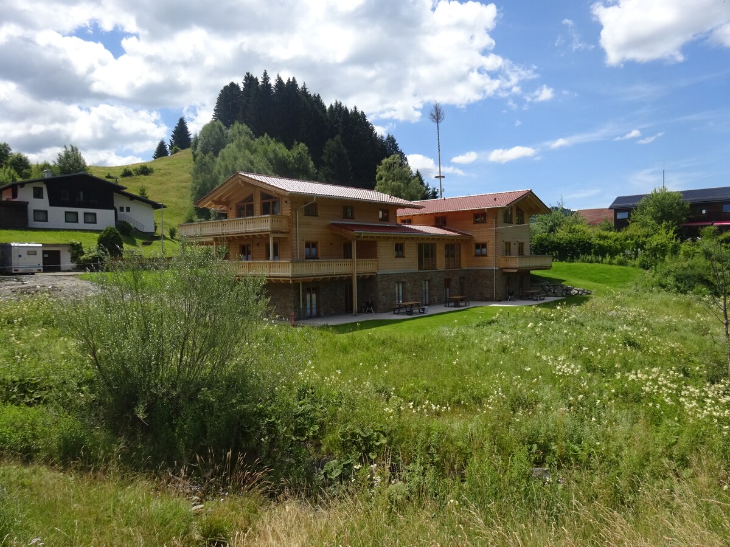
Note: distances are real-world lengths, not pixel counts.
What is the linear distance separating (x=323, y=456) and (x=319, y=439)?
0.53 meters

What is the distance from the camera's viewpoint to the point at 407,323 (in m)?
24.3

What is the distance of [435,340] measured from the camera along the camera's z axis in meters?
18.3

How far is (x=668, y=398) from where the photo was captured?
409 inches

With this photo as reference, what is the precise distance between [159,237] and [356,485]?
52.1 metres

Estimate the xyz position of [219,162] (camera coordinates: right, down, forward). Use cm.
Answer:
(-1756, -1338, 5519)

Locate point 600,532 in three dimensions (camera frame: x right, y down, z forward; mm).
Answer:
(2912, 3205, 5656)

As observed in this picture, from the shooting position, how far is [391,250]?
98.5 ft

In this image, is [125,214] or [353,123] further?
[353,123]

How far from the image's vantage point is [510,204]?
34625 millimetres

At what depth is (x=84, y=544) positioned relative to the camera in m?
6.17

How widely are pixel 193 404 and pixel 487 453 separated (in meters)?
6.39

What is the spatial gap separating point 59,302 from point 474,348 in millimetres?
12800

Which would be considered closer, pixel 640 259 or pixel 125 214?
pixel 640 259

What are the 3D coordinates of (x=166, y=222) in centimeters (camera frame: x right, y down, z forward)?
(-2789, -713, 6431)

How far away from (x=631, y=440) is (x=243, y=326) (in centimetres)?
845

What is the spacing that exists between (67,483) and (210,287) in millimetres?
4505

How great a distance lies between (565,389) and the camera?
39.2 ft

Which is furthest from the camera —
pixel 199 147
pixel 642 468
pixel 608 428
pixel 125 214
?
pixel 199 147

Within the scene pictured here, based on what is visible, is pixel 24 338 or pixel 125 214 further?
pixel 125 214

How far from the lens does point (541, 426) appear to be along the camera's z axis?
9281 millimetres

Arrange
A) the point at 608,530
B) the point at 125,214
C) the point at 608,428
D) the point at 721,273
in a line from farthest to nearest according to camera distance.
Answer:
the point at 125,214, the point at 721,273, the point at 608,428, the point at 608,530

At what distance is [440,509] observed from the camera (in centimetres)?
697
